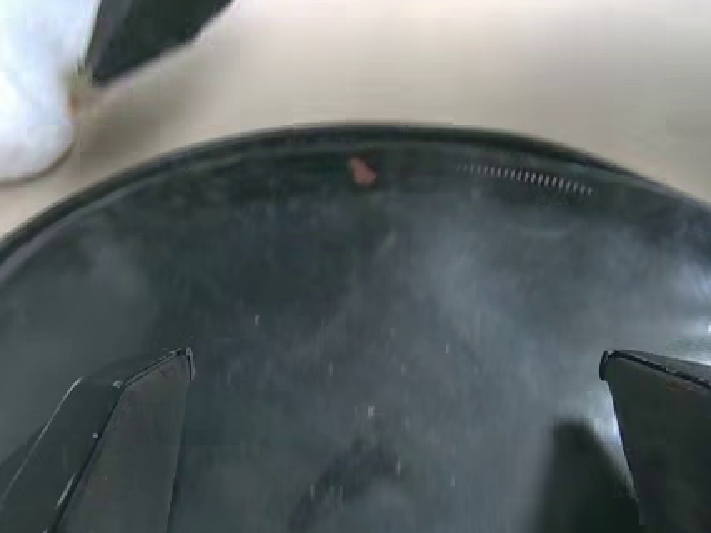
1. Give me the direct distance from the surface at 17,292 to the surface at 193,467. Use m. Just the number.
0.050
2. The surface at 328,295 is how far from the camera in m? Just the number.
0.127
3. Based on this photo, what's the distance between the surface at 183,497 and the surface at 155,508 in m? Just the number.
0.016
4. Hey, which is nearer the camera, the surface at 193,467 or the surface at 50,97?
surface at 193,467
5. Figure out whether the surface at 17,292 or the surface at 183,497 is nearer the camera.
surface at 183,497
